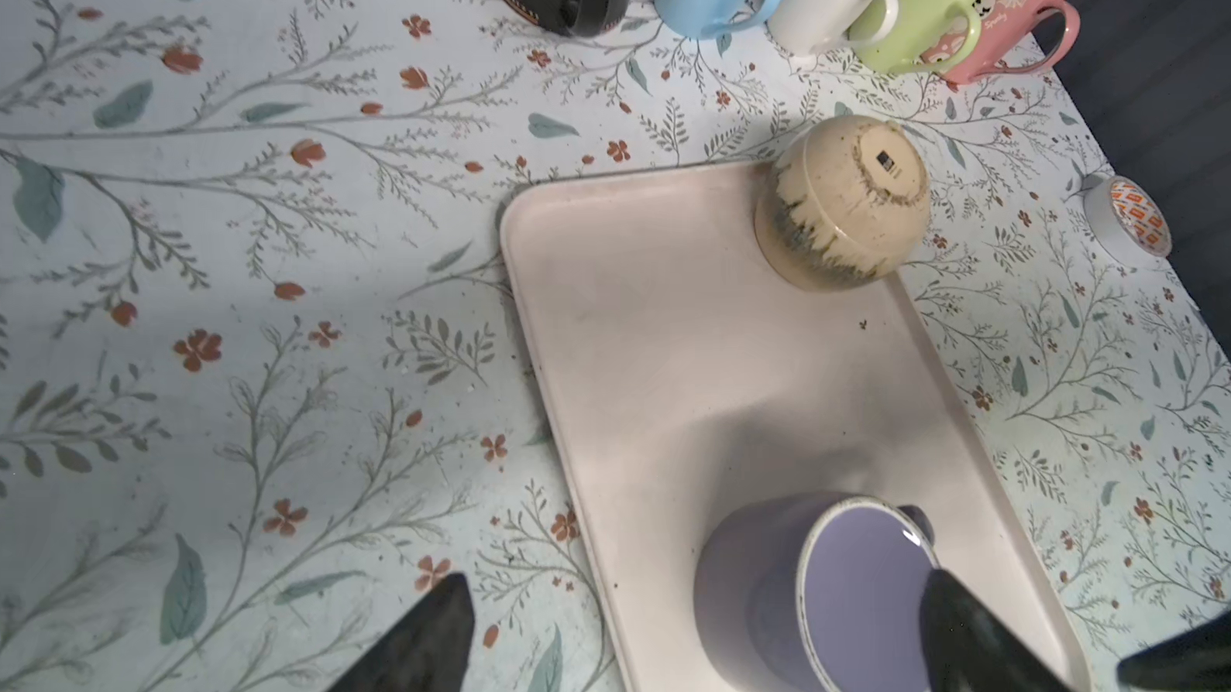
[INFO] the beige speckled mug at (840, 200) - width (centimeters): 11.0
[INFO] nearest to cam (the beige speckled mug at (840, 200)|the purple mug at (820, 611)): purple mug
